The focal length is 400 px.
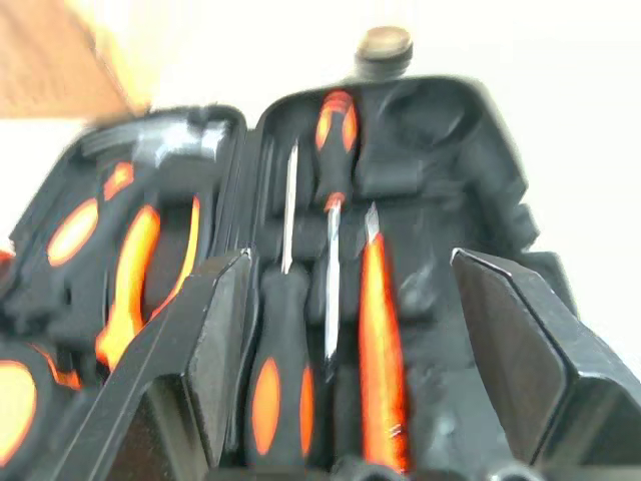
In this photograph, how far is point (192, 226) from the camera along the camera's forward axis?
214 mm

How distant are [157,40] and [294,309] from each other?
0.863 feet

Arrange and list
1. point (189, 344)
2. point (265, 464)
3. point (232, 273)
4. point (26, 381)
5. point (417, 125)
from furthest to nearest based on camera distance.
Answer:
1. point (417, 125)
2. point (26, 381)
3. point (265, 464)
4. point (232, 273)
5. point (189, 344)

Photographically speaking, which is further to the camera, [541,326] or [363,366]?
[363,366]

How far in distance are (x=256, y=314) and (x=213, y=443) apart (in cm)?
11.3

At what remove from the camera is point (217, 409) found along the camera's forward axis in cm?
7.1

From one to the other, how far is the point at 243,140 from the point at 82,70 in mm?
131

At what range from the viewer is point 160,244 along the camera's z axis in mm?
222

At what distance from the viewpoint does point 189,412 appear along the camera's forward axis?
0.204ft

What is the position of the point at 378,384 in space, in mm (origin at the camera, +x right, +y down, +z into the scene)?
(22, 56, 154)

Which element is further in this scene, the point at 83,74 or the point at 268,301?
the point at 83,74

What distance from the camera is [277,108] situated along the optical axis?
26.1 centimetres

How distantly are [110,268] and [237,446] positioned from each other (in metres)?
0.119

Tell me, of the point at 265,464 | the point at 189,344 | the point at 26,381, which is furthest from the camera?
the point at 26,381

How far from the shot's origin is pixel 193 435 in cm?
6.5

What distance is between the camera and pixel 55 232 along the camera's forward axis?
0.764ft

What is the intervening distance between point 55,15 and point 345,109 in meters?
0.187

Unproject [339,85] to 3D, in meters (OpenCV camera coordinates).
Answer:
(0.012, -0.101, 0.256)

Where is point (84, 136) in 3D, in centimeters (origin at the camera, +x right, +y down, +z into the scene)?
(-17.1, -7.6, 28.5)

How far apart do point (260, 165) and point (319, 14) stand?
0.585 ft

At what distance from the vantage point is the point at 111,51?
0.264m

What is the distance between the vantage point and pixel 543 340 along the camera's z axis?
65 millimetres

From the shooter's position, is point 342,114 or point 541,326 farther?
point 342,114
